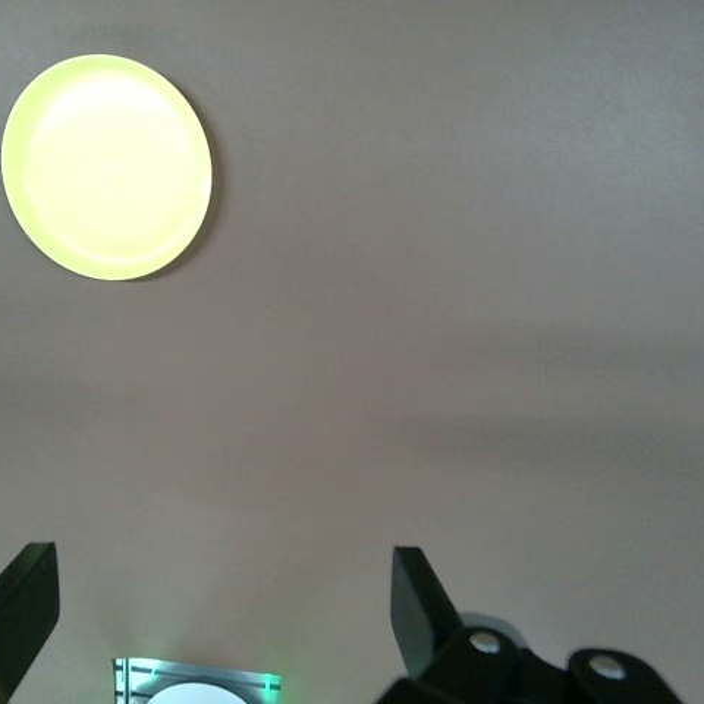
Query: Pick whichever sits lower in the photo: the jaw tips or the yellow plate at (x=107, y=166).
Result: the jaw tips
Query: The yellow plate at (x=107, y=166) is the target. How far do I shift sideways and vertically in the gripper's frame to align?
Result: 13 cm left; 18 cm up
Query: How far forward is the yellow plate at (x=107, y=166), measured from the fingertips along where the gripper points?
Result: 36 cm
